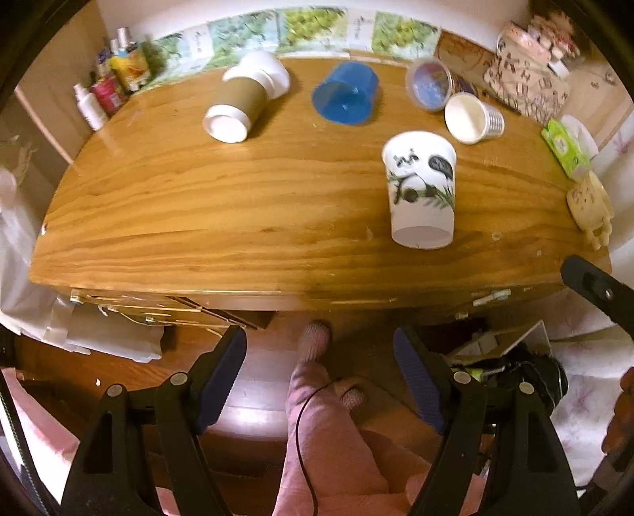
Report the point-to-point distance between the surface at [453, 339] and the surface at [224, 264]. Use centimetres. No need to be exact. 98 cm
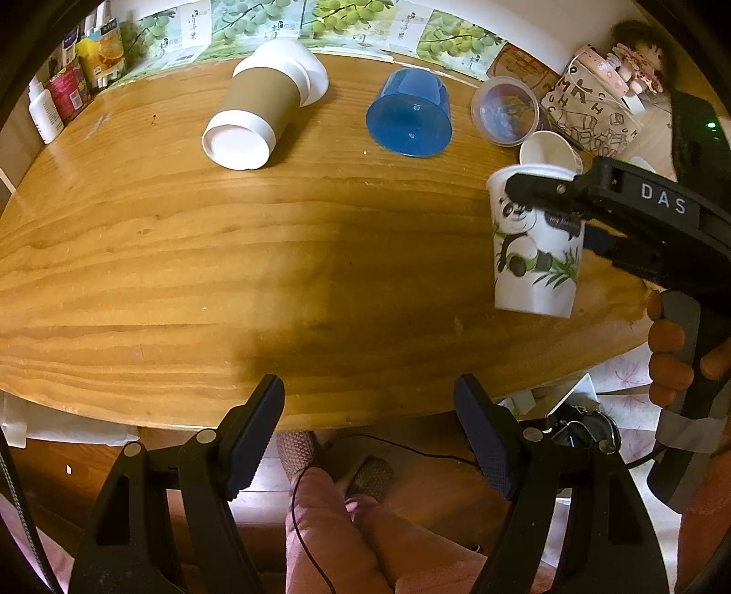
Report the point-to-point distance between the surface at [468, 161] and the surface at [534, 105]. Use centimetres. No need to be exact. 11 cm
